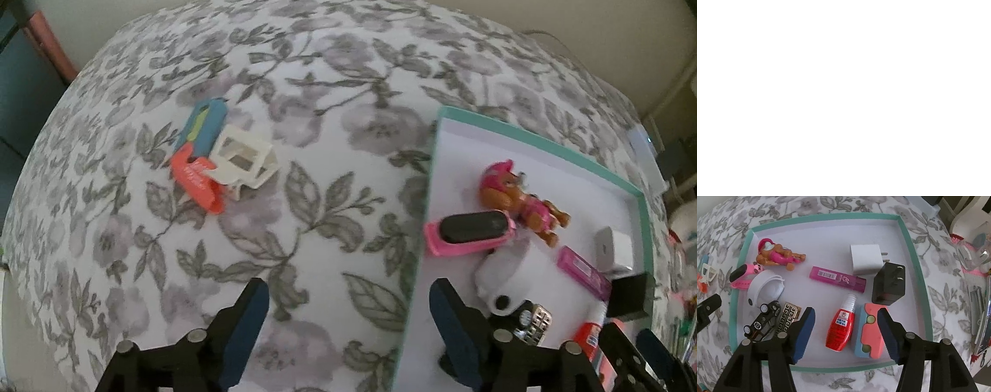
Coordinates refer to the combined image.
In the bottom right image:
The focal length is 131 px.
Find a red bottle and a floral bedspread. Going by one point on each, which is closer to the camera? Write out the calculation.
Red bottle: pixel (840, 329), depth ≈ 14.3 cm
Floral bedspread: pixel (821, 198), depth ≈ 26.3 cm
Depths: 14.3 < 26.3
Closer: red bottle
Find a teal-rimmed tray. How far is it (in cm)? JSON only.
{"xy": [915, 261], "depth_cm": 17.9}
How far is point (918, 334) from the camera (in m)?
0.158
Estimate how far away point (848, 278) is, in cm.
17.8
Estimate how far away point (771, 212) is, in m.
0.251
